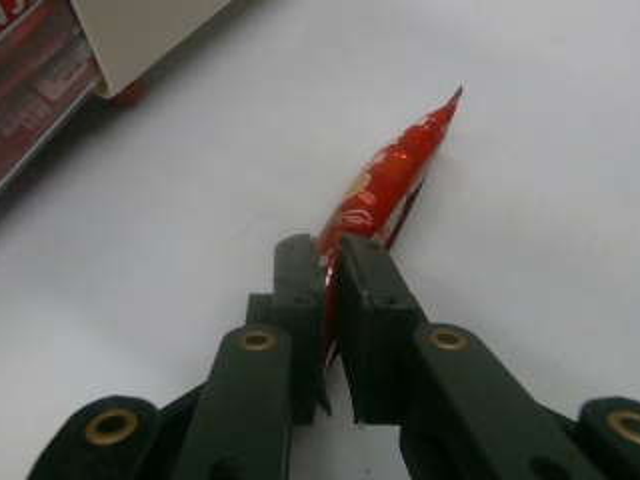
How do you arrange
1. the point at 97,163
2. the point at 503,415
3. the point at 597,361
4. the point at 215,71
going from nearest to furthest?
the point at 503,415 < the point at 597,361 < the point at 97,163 < the point at 215,71

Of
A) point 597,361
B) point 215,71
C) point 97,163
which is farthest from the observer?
point 215,71

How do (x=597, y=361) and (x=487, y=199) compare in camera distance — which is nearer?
(x=597, y=361)

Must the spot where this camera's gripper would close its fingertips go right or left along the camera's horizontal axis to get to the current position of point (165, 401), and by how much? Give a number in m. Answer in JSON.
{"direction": "left", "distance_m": 0.041}

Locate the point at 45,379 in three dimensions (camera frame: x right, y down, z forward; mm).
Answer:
(-76, 38, 113)

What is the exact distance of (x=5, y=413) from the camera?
0.108 m

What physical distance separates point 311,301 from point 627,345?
10.3 centimetres

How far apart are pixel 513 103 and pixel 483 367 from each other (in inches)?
5.59

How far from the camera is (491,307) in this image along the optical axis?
13.2 cm

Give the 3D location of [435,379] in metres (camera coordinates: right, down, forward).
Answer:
(0.017, 0.020, 0.064)

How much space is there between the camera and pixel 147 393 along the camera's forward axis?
113mm

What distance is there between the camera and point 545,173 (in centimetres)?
16.0

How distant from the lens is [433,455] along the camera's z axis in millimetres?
67

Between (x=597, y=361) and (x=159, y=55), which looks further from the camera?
(x=159, y=55)

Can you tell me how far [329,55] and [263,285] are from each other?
0.362 ft

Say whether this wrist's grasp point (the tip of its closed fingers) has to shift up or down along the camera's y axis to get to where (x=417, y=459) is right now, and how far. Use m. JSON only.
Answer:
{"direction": "down", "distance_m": 0.027}

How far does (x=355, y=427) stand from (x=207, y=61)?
15.3 centimetres

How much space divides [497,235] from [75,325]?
0.438 feet

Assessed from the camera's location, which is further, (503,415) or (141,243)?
(141,243)

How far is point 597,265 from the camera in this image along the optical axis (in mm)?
142

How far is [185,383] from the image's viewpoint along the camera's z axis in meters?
0.115

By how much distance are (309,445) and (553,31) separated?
203 mm

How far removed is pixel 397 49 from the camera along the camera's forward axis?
0.191 meters

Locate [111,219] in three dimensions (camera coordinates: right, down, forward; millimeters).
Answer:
(-70, -7, 139)

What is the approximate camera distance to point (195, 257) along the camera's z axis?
0.134m

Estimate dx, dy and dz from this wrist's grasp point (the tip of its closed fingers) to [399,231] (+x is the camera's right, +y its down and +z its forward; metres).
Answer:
(0.026, -0.011, 0.030)

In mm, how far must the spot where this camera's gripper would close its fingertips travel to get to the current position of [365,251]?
22
